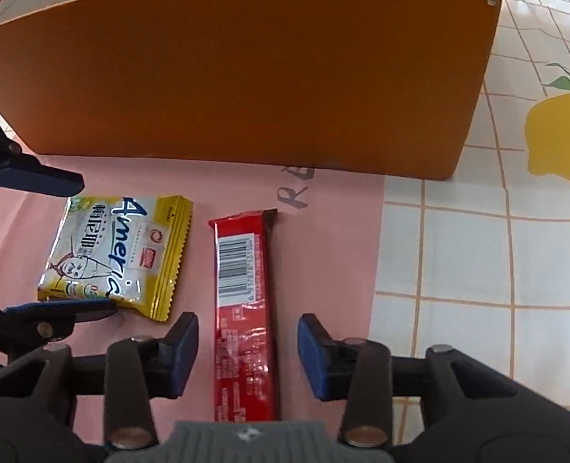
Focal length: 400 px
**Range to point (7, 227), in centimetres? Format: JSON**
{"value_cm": 22.8}

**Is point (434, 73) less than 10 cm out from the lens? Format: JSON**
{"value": false}

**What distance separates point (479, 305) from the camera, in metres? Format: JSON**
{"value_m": 0.170}

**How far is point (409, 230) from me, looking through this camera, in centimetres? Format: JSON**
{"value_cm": 19.3}

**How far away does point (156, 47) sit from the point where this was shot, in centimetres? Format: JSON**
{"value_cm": 15.7}

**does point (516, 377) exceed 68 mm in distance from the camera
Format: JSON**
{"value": true}

